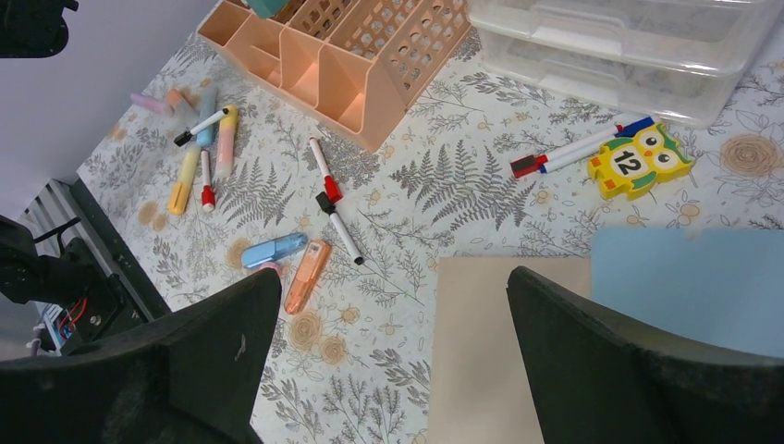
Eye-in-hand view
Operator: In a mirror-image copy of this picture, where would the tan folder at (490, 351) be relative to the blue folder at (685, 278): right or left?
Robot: Right.
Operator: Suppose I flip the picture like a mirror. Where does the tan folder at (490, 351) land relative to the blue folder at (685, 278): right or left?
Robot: Right.
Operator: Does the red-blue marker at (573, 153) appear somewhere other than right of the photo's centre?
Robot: No.
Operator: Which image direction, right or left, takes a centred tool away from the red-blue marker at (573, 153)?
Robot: Left.
